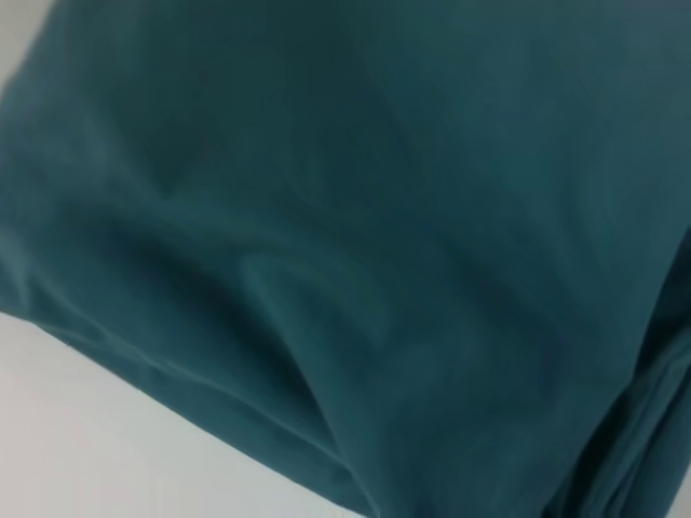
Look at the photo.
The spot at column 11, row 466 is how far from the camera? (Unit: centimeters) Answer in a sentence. The range from the camera to the spot at column 11, row 466 is 26.4 centimeters.
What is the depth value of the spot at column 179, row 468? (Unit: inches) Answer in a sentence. The spot at column 179, row 468 lies at roughly 9.8 inches from the camera.
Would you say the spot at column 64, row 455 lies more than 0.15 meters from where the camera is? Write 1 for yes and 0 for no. 1
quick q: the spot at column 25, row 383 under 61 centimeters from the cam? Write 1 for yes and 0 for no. 1
